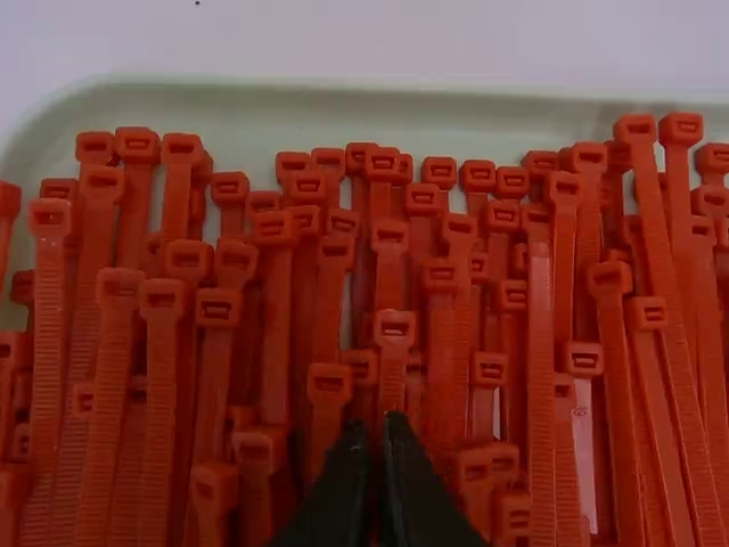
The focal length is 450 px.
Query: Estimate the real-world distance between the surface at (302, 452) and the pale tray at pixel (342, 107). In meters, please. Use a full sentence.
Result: Measured in 3D, the distance from the surface at (302, 452) to the pale tray at pixel (342, 107) is 0.091 m.
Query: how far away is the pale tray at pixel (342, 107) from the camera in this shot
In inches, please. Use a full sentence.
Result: The distance from the camera to the pale tray at pixel (342, 107) is 4.9 in.
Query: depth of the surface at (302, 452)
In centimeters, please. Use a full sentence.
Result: In camera coordinates, the surface at (302, 452) has a depth of 9.6 cm.
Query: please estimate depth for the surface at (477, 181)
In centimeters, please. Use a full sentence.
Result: Relative to the camera, the surface at (477, 181) sits at a depth of 12.1 cm.
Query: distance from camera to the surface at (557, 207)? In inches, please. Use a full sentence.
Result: The estimated depth of the surface at (557, 207) from the camera is 4.5 in.
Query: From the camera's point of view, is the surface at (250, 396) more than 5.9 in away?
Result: No
